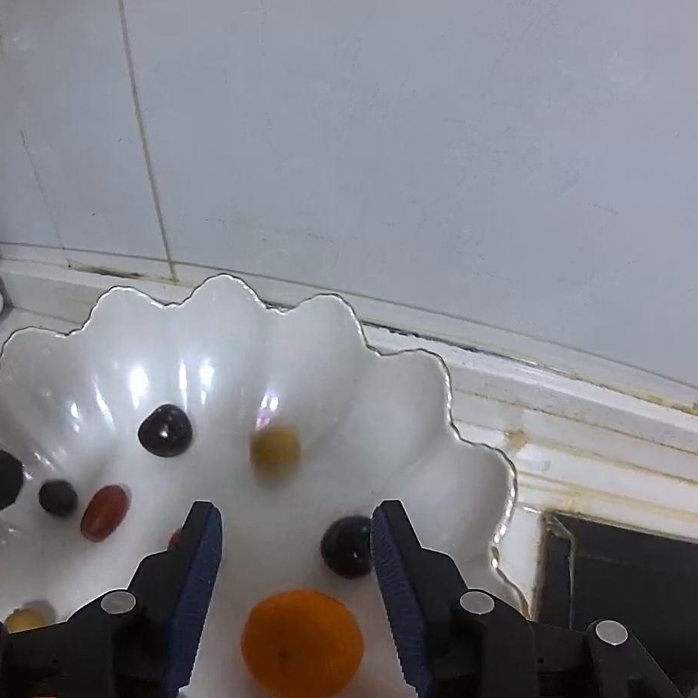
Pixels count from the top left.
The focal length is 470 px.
If this photo were flipped top-to-bottom, would the blueberry appear to the left or right of the brown round fruit near (276,450)?
Options: right | left
Answer: left
Which direction, right or left in the image, do you nudge the brown round fruit near (276,450) to move it farther from the blueberry?
Options: left | right
Answer: right
